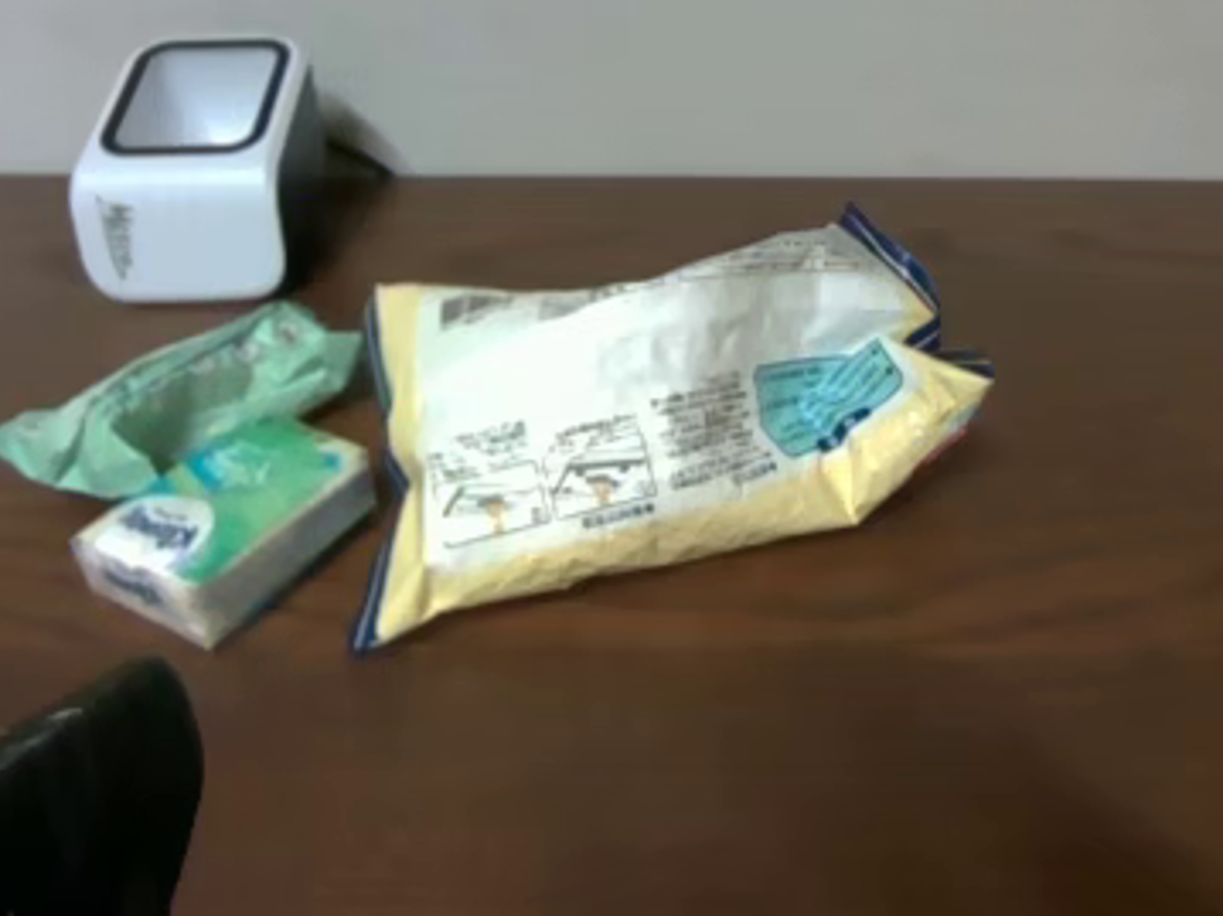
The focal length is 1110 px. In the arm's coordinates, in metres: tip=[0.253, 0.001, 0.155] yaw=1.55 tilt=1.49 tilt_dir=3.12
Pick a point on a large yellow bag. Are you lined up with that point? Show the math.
Large yellow bag: pixel (648, 434)
Where the gripper would land if lowered straight down: below the picture
Error right in the picture ≈ -0.029 m
Error up in the picture ≈ 0.207 m
Picture right, in the arm's axes = (cos(yaw), sin(yaw)) = (cos(1.55), sin(1.55)) = (0.021, 1.000)
Picture up, in the arm's axes = (-sin(yaw), cos(yaw)) = (-1.000, 0.021)
Move = error right * picture right + error up * picture up = -0.029 * (0.021, 1.000) + 0.207 * (-1.000, 0.021) = (-0.208, -0.025) m
Target = tip + move = (0.253, 0.001) + (-0.208, -0.025) = (0.045, -0.024) m
Length of the move = sqrt((-0.208)^2 + (-0.025)^2) = 0.209 m
Lined up (within 0.02 m)? 0.209 >= 0.02, so no
